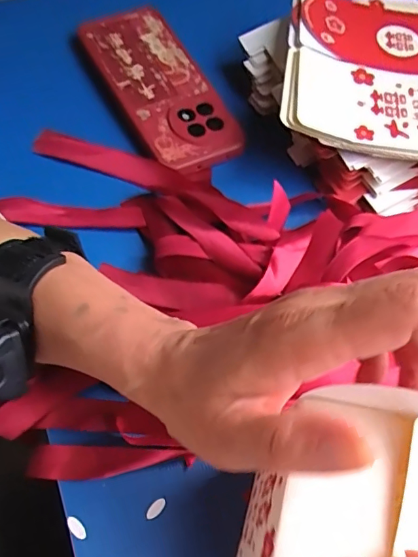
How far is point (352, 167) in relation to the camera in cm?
36.7

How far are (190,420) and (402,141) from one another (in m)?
0.288

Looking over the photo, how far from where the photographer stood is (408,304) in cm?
13.7

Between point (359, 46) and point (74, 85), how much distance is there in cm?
29.3

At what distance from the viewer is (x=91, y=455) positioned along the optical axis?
23.9cm

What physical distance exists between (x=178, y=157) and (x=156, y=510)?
25.8cm

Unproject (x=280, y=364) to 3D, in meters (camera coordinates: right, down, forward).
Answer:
(0.023, 0.030, 0.150)

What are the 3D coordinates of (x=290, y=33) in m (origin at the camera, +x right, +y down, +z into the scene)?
(0.060, -0.173, 0.405)

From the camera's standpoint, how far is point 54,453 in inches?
9.45

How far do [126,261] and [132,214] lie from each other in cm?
3.5

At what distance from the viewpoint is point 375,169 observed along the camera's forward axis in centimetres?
36.8

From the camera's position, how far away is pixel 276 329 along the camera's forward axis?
15.5 centimetres

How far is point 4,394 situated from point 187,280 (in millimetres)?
146

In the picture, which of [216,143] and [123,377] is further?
[216,143]

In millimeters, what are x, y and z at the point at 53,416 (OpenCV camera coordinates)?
(-90, 81, 252)

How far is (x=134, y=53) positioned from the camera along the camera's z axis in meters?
0.424

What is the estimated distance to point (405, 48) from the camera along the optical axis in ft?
1.403

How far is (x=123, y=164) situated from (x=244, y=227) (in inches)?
4.23

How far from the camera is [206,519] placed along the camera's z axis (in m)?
0.238

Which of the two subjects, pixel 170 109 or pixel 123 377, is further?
pixel 170 109
